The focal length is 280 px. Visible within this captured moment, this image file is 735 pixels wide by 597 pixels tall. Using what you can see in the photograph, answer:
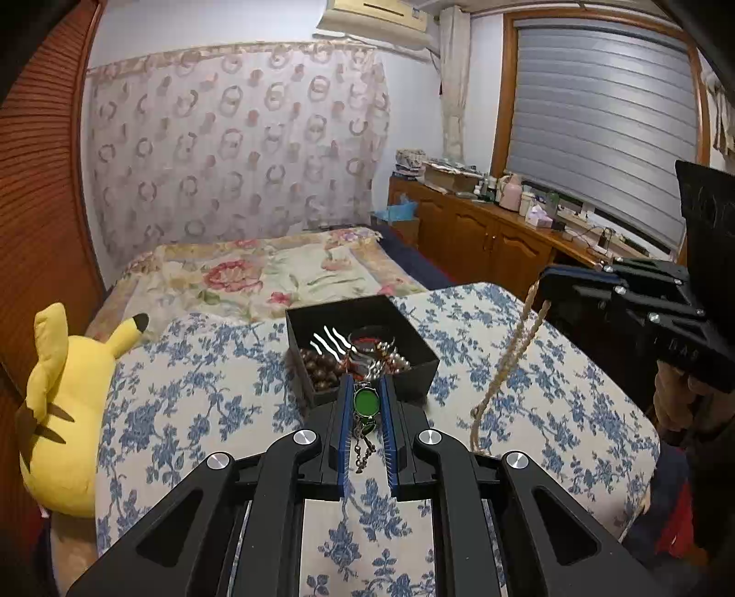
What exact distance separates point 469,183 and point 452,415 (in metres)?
1.830

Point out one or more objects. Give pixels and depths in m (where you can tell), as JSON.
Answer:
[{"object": "pearl necklace", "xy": [505, 363]}, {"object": "dark bangle", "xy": [372, 333]}, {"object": "green stone necklace", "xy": [365, 402]}, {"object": "black box", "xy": [413, 363]}, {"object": "yellow plush toy", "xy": [59, 413]}, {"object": "wooden cabinet", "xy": [481, 234], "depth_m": 1.535}]

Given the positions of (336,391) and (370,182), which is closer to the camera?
(336,391)

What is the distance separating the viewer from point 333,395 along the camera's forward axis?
231 mm

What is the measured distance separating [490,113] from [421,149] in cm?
74.4

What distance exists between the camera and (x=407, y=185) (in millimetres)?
2040

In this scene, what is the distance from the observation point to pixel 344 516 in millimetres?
186

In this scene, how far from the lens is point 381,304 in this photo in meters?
0.360

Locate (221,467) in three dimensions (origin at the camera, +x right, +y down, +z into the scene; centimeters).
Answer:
(-4.0, 4.2, 6.2)

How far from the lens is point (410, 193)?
2.033m

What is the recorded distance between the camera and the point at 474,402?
0.297 meters

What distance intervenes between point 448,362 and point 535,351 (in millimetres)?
159

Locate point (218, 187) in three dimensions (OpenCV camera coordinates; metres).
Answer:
(-1.040, -0.881, 1.645)

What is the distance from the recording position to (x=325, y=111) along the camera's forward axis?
5.468 feet

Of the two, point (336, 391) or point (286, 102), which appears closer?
point (336, 391)

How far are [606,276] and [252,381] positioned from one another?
33.4 centimetres

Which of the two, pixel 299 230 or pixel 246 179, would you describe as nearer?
pixel 246 179

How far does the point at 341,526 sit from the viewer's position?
0.179 meters
